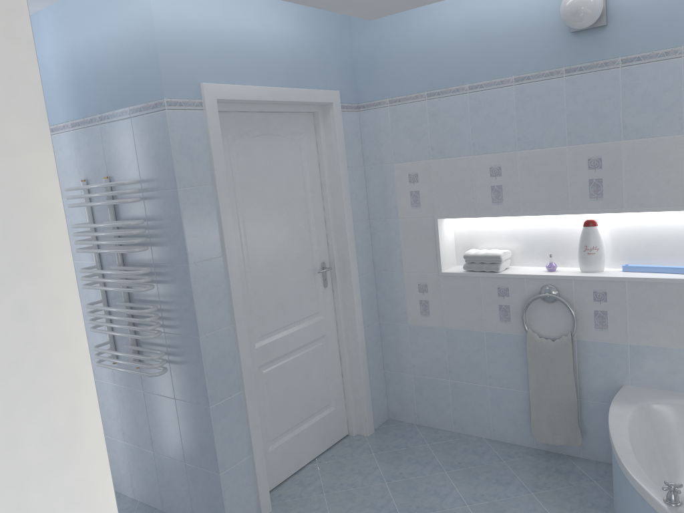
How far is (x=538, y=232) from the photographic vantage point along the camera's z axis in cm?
331

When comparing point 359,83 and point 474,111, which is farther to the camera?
point 359,83

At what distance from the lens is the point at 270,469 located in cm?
319

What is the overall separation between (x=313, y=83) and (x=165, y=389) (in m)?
1.80

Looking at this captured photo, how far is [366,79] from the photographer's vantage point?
356 cm

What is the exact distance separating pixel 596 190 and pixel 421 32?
128cm

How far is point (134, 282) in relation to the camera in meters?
2.65

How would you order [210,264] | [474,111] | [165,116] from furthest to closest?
[474,111]
[210,264]
[165,116]

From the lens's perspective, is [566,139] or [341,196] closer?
[566,139]

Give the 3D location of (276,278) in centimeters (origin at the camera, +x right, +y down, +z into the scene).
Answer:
(-36, 12, 322)

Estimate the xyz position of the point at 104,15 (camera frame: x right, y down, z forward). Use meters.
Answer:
(-1.05, -1.07, 2.63)

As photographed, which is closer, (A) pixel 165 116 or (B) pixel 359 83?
(A) pixel 165 116

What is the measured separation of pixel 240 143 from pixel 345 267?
101cm

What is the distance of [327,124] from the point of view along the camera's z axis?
3.45 m

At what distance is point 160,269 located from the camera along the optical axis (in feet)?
8.97

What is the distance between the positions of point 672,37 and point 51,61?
9.59ft

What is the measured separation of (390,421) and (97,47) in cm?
276

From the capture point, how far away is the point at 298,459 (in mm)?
3378

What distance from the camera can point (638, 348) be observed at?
9.60ft

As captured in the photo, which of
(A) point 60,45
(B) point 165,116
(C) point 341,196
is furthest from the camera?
(C) point 341,196

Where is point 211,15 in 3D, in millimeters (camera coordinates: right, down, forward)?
(-594, -1096, 2697)

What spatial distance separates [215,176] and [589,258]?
1924 millimetres

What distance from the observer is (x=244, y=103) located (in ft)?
9.71
